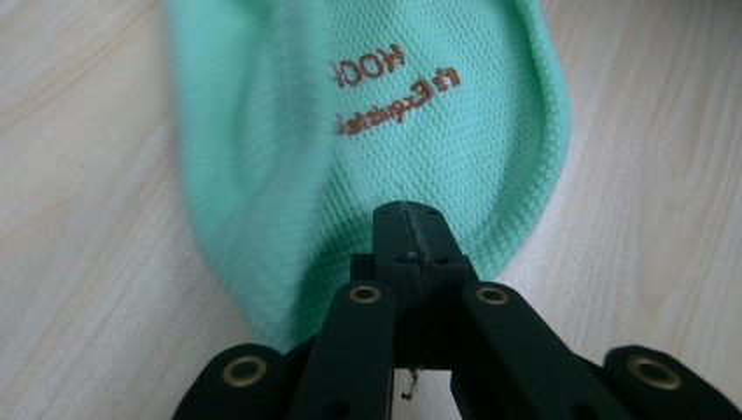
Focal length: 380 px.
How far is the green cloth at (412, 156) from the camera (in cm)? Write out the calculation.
True size ≈ 12.1 cm
Opposite edges: (184, 179), (567, 141)
Size in the image = √((567 - 184)² + (179 - 141)²) = 385 px
Distance from the camera = focal length × true size / size in the image = 380 × 12.1 / 385 = 11.9 cm
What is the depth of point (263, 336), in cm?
8.7
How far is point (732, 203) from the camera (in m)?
0.136
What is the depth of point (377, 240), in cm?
8.3
